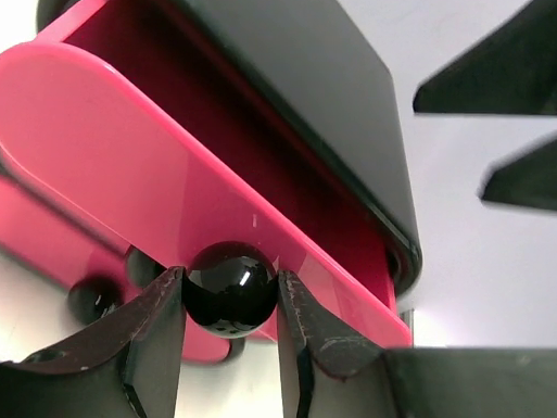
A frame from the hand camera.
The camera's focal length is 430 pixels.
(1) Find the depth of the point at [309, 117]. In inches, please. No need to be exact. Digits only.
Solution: 7
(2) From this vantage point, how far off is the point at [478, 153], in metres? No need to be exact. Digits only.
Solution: 0.49
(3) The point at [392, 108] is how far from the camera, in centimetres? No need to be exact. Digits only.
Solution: 28
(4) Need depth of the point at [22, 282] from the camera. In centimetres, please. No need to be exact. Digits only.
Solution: 23
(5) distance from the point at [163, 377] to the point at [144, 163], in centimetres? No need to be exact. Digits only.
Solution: 6
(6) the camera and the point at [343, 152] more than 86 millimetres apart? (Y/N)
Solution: Y
